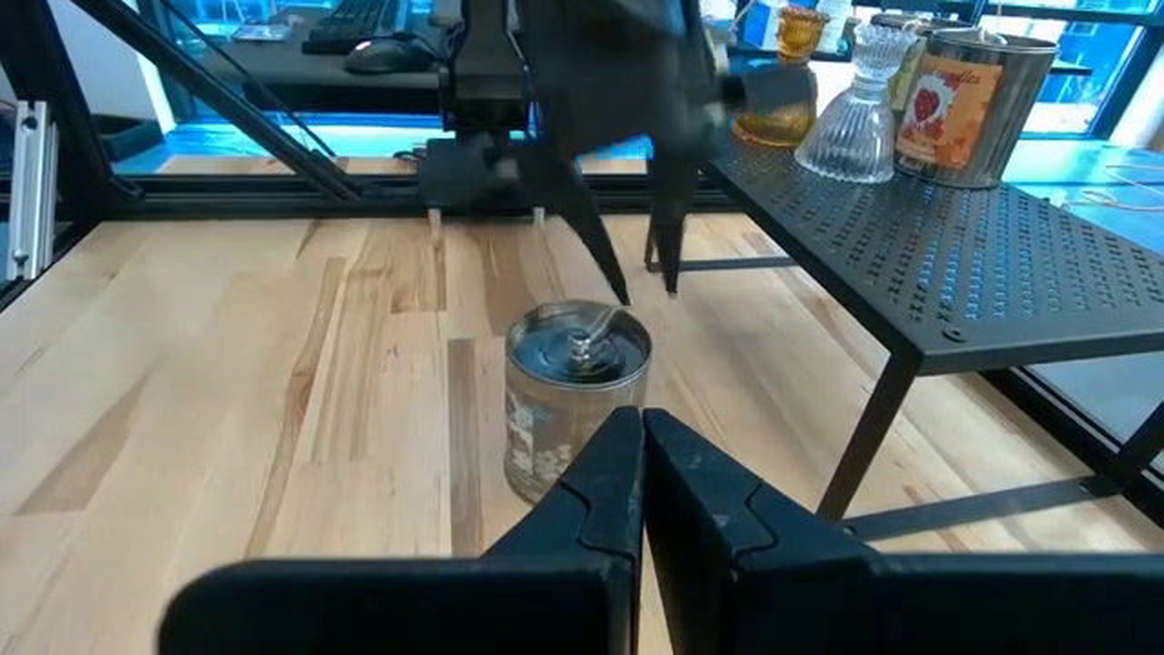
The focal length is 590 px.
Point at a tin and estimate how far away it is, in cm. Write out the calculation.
Location: (575, 392)
Edge pixels: (506, 401), (642, 401)
Size in the image = 642 − 506 = 136 px
Real size ≈ 6.8 cm
Distance from the camera = focal length × real size ÷ size in the image = 590 × 6.8 ÷ 136 = 29.5 cm
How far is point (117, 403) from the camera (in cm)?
36.3
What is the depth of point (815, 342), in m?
0.484
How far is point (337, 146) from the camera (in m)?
0.759
